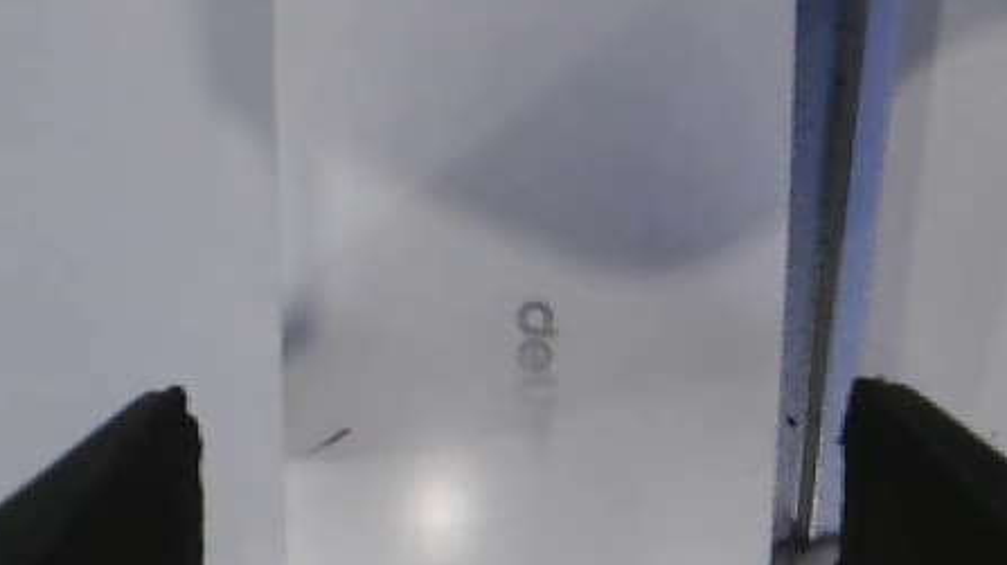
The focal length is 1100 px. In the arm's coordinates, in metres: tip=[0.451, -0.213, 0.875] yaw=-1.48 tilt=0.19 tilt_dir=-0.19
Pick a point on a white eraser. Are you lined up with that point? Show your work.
White eraser: at (537, 176)
Spot straight below the gripper: (507, 395)
Error right in the image ≈ 0.003 m
Error up in the image ≈ 0.027 m
Image right, in the arm's axes = (cos(yaw), sin(yaw)) = (cos(-1.48), sin(-1.48)) = (0.091, -0.996)
Image up, in the arm's axes = (-sin(yaw), cos(yaw)) = (0.996, 0.091)
Move = error right × image right + error up × image up = 0.003 × (0.091, -0.996) + 0.027 × (0.996, 0.091) = (0.027, -0.001) m
Target = tip + move = (0.451, -0.213) + (0.027, -0.001) = (0.478, -0.214) m
Distance to move = √(0.027² + (-0.001)²) = 0.027 m
Lined up (within 0.02 m)? 0.027 ≥ 0.02, so no
